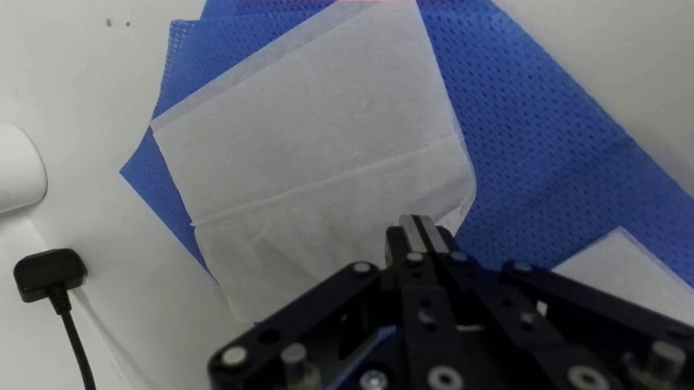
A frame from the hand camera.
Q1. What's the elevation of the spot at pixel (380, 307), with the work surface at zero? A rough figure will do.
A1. 8 cm

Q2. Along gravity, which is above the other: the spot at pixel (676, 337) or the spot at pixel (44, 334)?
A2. the spot at pixel (676, 337)

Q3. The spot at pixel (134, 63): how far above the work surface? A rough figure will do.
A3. 0 cm

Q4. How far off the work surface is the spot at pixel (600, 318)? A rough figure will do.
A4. 8 cm

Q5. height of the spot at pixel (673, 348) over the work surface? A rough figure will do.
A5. 9 cm

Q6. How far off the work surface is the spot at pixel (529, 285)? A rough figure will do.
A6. 7 cm

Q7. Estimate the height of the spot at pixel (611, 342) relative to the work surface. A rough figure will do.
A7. 8 cm

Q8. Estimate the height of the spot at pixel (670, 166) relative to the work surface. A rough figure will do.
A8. 0 cm

